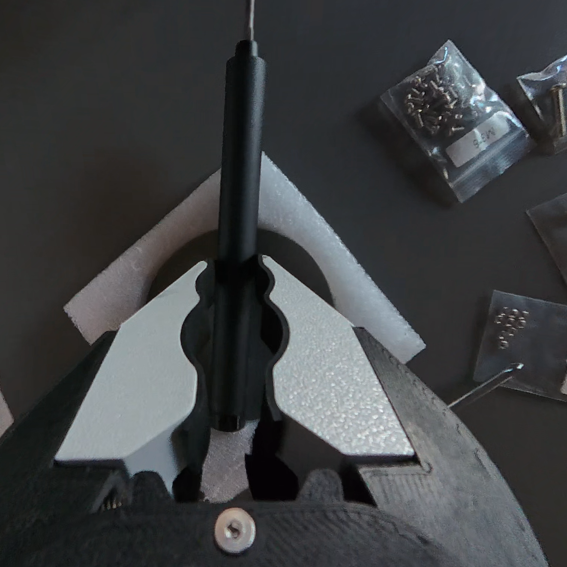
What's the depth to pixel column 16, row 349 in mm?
Around 161 mm.
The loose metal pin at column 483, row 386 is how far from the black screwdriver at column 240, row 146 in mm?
Around 147 mm.
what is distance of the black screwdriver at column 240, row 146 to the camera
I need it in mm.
Around 135 mm.
